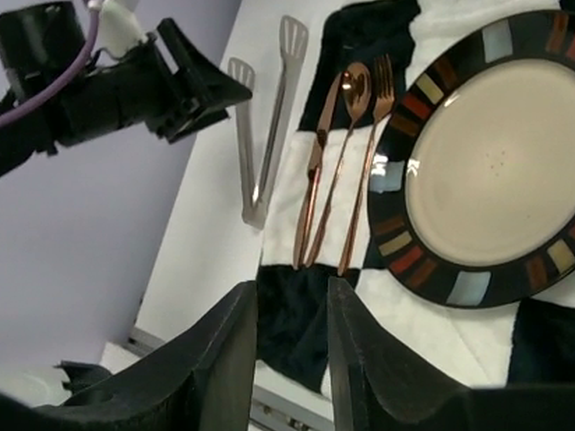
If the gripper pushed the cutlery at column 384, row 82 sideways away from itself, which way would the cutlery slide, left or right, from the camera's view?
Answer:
right
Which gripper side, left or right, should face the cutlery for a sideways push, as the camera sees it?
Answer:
right
